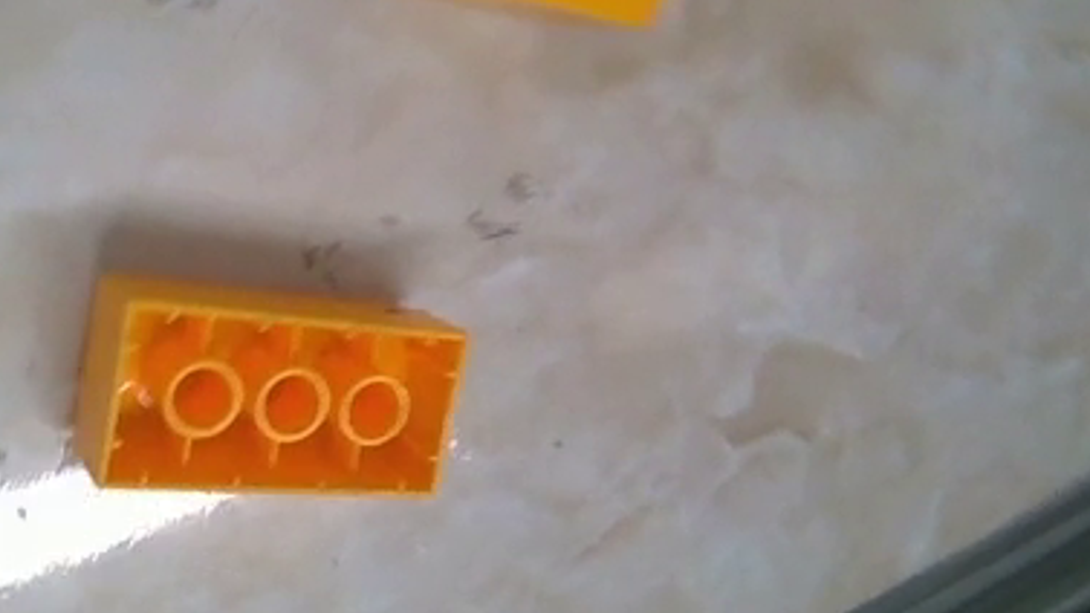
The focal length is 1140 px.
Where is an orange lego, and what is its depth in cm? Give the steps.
Position in the image: (212, 388)
Endpoints: (83, 377), (448, 417)
Apparent size = √((448 − 83)² + (417 − 377)²) = 367 px
True size ≈ 6.5 cm
Distance = focal length × true size / apparent size = 1140 × 6.5 / 367 = 20.2 cm
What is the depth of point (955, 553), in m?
0.331
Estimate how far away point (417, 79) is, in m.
0.216
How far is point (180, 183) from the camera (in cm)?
20.0
